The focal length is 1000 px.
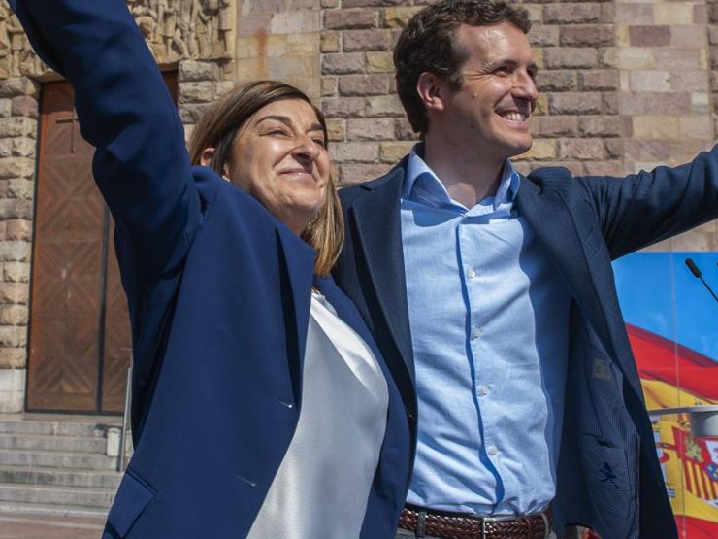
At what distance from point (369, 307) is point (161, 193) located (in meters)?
0.63

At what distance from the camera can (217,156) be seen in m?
1.84

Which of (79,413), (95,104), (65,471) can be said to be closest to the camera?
(95,104)

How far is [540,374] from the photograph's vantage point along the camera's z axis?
2006 millimetres

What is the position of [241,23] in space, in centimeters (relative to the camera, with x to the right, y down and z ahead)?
(-127, -266, 1079)

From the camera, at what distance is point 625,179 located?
229cm

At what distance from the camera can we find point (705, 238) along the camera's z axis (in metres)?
9.61

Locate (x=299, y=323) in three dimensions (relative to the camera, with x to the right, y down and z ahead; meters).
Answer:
(-0.09, 0.08, 1.49)

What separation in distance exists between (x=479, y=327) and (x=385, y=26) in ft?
28.8

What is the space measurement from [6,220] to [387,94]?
467cm

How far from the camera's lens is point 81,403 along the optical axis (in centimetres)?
1140

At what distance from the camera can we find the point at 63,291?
38.2 ft

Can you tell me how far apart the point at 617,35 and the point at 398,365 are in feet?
29.2

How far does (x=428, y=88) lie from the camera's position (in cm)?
220

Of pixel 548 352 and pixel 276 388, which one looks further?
pixel 548 352

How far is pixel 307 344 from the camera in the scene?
1558 mm

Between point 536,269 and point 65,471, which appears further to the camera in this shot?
point 65,471

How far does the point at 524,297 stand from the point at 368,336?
0.44 metres

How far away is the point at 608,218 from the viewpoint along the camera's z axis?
2255 mm

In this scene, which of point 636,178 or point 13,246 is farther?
point 13,246

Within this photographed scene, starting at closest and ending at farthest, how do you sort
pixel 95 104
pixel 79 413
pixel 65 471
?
1. pixel 95 104
2. pixel 65 471
3. pixel 79 413

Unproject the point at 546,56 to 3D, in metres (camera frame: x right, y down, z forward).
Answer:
(1.91, -2.16, 10.02)

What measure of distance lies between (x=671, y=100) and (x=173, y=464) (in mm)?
9348
